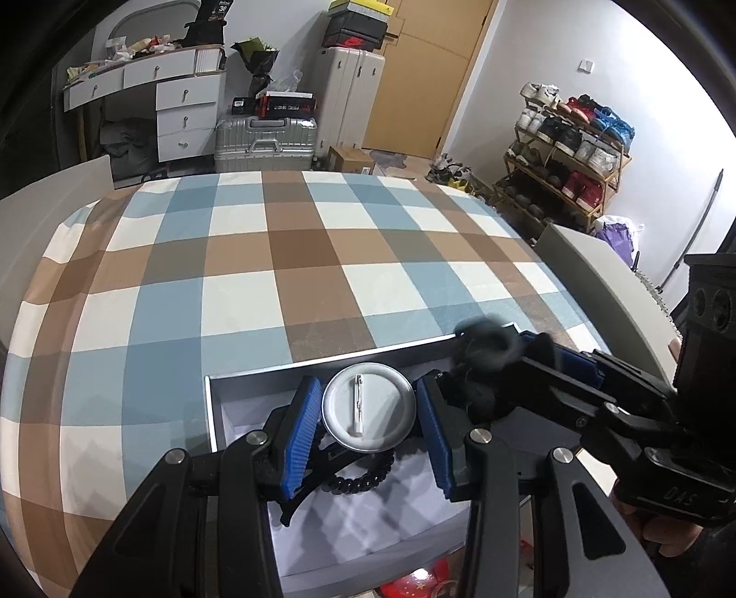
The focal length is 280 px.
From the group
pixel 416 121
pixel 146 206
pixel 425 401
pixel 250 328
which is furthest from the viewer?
pixel 416 121

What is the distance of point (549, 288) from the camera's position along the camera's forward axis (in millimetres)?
352

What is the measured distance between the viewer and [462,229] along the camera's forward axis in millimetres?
386

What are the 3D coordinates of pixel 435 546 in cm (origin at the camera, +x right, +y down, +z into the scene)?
(2.8, 9.8, 8.7)

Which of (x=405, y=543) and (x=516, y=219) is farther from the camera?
(x=516, y=219)

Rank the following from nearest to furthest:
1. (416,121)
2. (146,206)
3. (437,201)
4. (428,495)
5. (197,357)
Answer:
(428,495), (197,357), (146,206), (437,201), (416,121)

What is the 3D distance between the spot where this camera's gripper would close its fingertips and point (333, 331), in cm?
8.7

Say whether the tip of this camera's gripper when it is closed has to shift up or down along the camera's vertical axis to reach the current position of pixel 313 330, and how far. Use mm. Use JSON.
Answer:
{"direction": "up", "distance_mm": 23}

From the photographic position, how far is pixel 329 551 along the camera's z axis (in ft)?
0.362

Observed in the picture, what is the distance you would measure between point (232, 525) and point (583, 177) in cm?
157.3

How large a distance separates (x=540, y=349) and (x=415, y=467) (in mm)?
101

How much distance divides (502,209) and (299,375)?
1729 millimetres

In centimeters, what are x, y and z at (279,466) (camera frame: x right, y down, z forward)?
(-2.5, 4.2, 6.7)

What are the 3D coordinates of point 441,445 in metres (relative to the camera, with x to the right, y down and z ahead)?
(0.022, 0.039, 0.076)

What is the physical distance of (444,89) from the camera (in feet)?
5.338

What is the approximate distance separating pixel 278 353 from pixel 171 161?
1607mm

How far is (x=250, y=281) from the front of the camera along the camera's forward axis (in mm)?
223

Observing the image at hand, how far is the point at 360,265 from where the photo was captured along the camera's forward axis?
10.68 inches

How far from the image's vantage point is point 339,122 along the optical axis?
1242mm

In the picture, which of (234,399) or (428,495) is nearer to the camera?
(234,399)

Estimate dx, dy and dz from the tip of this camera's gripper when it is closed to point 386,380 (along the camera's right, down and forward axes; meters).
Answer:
(0.008, -0.005, -0.005)

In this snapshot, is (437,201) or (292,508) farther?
(437,201)

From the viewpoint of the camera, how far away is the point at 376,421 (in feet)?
0.378

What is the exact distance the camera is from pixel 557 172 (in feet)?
3.636

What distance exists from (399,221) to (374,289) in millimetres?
140

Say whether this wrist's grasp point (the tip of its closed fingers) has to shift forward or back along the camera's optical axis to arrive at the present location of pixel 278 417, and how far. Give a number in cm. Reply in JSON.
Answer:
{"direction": "back", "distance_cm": 4.2}

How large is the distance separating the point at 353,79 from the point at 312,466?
157.2 cm
